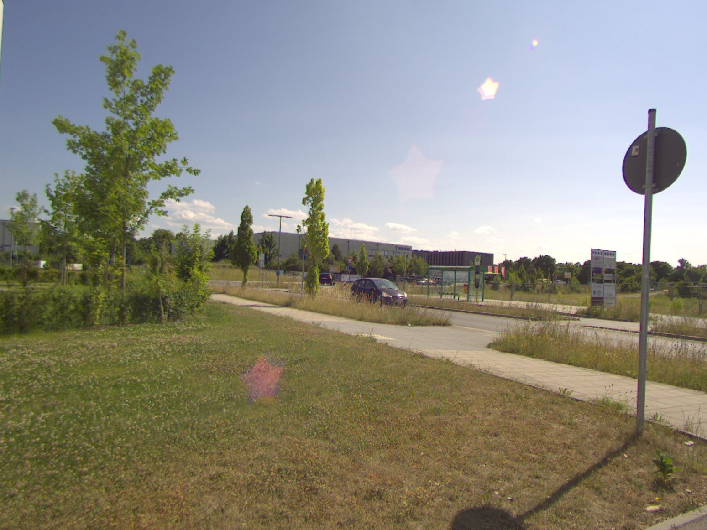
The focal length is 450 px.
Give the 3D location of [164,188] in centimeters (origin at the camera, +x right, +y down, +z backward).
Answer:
(-493, -192, -1177)

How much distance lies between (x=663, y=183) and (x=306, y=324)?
832 centimetres

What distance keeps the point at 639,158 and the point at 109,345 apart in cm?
748

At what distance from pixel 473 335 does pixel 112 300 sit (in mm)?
8868

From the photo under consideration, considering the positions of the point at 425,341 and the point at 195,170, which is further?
the point at 195,170

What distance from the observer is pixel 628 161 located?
430 cm

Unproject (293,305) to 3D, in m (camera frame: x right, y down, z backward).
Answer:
(-2.61, 1.71, -19.54)

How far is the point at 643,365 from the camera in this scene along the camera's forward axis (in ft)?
25.7

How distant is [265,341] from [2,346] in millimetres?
3976

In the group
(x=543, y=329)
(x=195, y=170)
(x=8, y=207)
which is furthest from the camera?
(x=8, y=207)

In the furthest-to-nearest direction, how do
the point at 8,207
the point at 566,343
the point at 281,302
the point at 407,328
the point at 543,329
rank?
the point at 8,207
the point at 281,302
the point at 407,328
the point at 543,329
the point at 566,343

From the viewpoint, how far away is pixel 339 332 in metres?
9.56

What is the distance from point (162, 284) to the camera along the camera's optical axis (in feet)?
35.3

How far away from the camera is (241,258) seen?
31080mm

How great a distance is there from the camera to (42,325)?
8849 mm

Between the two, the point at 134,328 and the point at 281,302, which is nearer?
the point at 134,328

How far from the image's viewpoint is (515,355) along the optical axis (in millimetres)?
8801

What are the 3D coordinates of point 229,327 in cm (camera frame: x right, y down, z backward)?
(-266, 130, -964)

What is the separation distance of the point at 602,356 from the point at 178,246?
11803 mm

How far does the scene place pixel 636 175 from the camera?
4161 millimetres

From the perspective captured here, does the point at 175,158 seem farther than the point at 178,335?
Yes

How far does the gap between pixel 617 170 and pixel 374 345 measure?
5.02m

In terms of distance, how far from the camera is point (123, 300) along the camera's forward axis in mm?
10203
